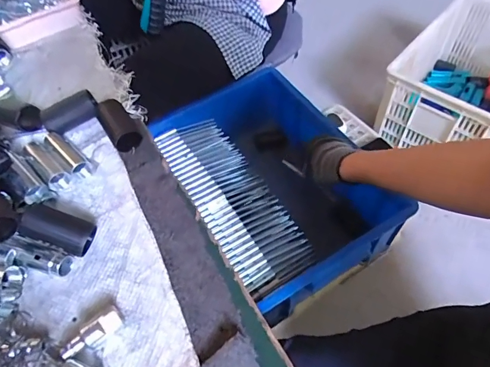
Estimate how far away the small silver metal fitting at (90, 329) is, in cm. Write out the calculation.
Edge pixels: (60, 356), (119, 313)
Physical size ≈ 6.1 cm
Apparent size = √((119 − 60)² + (356 − 313)²) = 73 px
Focal length ≈ 380 px
Depth = focal length × physical size / apparent size = 380 × 6.1 / 73 = 31.8 cm
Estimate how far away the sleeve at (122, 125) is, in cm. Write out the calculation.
Edge pixels: (104, 100), (134, 148)
Physical size ≈ 6.6 cm
Apparent size = √((134 − 104)² + (148 − 100)²) = 57 px
Depth = focal length × physical size / apparent size = 380 × 6.6 / 57 = 44.0 cm
